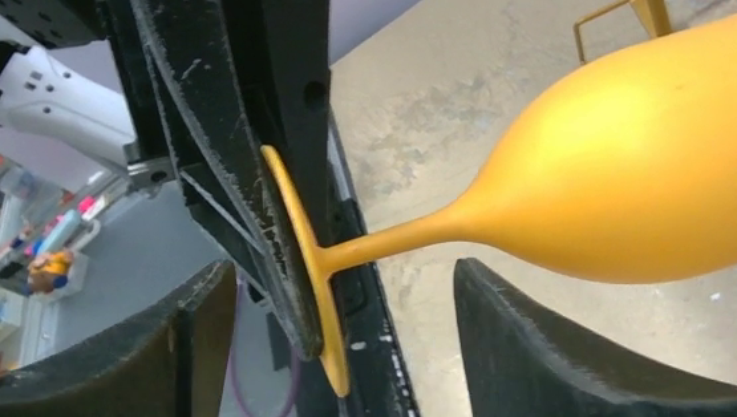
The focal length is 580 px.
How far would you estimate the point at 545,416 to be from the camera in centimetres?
7.9

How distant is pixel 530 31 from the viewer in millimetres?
594

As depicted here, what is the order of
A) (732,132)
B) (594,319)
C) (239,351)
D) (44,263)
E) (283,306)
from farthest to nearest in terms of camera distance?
(44,263)
(239,351)
(594,319)
(283,306)
(732,132)

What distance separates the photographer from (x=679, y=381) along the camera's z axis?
72 millimetres

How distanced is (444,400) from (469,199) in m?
0.33

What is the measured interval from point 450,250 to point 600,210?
0.37 m

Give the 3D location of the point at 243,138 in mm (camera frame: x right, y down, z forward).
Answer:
(-37, -21, 170)

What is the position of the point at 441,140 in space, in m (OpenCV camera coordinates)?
(0.074, -0.070, 0.591)

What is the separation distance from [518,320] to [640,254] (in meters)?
0.09

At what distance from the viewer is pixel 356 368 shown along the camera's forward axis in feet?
1.68

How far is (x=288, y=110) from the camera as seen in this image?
174 millimetres

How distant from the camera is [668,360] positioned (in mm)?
387

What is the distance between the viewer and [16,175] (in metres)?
1.26

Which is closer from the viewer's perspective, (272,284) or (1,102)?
(272,284)

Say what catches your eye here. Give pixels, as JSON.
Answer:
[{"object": "wine glass", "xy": [695, 153]}]

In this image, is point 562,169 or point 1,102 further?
point 1,102

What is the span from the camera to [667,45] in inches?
6.63

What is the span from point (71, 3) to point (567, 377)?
262 millimetres
